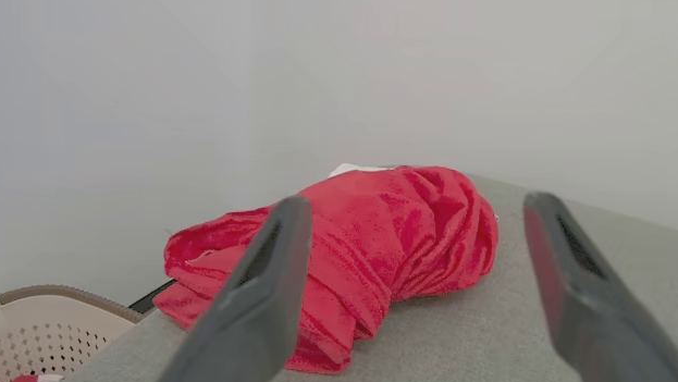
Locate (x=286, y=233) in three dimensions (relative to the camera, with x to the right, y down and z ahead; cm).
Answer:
(-0.8, 0.7, 9.4)

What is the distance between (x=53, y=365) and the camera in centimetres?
72.2

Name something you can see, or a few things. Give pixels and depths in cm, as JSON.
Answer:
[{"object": "basket", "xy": [44, 345], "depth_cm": 71.1}]

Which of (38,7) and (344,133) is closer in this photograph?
(38,7)

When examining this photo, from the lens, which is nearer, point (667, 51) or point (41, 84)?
point (667, 51)

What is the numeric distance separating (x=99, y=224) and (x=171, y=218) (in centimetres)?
11.7

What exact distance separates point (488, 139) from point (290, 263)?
2.126ft

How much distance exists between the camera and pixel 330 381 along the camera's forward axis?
1.044 feet

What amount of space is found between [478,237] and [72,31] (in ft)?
1.764

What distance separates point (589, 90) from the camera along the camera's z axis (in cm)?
60.5

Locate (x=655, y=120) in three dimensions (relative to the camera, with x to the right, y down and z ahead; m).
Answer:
(0.374, -0.081, 0.580)

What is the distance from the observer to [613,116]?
60.3 cm

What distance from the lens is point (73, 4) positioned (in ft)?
2.098

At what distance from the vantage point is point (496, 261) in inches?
16.08

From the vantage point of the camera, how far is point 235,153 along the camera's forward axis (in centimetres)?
93.2

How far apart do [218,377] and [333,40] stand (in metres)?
0.729

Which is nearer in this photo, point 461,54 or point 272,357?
point 272,357

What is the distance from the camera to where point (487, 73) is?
26.06 inches
